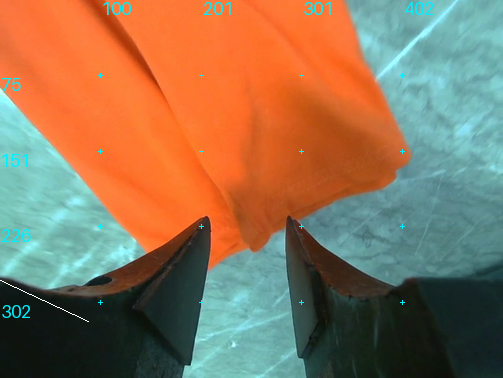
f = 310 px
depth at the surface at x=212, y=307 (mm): 235
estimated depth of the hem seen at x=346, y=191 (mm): 207
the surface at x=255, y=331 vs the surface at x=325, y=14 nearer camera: surface at x=325, y=14
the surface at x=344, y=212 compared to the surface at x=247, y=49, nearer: surface at x=247, y=49
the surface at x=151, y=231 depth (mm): 206
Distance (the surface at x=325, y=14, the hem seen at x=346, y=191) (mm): 108
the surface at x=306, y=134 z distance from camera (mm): 192
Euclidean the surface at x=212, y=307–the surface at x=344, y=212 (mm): 122
